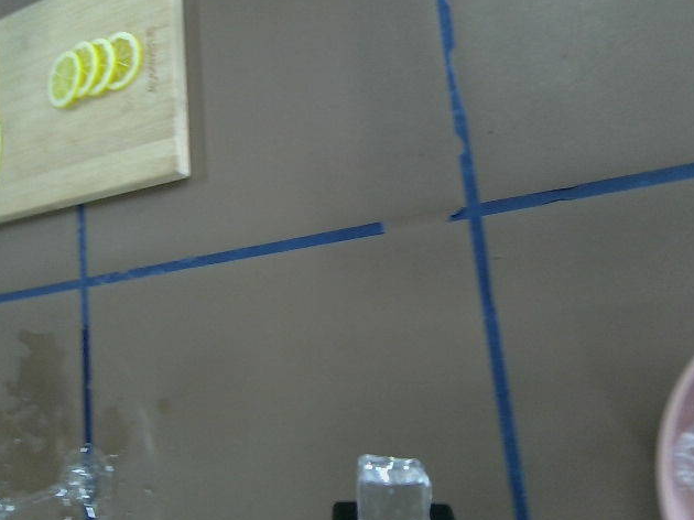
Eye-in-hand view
[request] I want to know how far the spot at (112, 326) is from the camera. Report lengths in inches. Digits only.
[reply] 19.7
[request] How far off is the spot at (112, 326) from the spot at (361, 452) in inches? Digits only.
[reply] 10.9
[request] What is the distance between the camera and the spot at (506, 321) in inches? Digits only.
[reply] 14.3
[request] How far from the camera would you say the spot at (297, 445) is in inches? Digits only.
[reply] 16.2
[request] At what distance from the camera does the spot at (361, 452) appear in inches? Digits only.
[reply] 15.4
[request] What's the depth of the spot at (548, 145) in this frame in inches? Digits only.
[reply] 14.4
